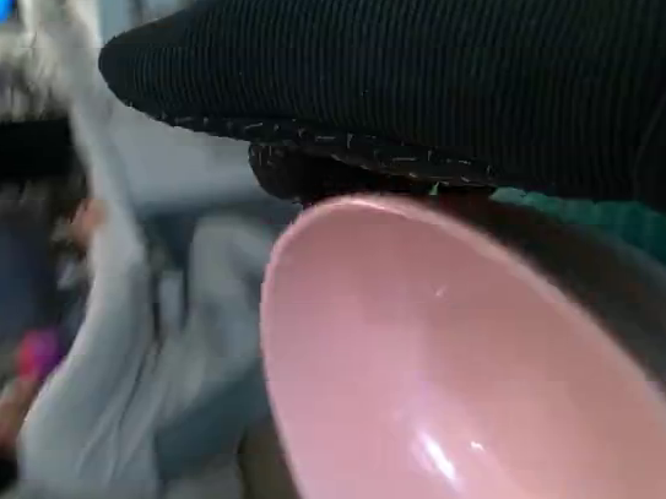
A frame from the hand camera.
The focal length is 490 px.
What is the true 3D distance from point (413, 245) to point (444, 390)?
2.1 inches

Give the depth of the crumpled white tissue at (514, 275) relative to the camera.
Crumpled white tissue not found

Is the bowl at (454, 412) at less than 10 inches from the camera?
Yep

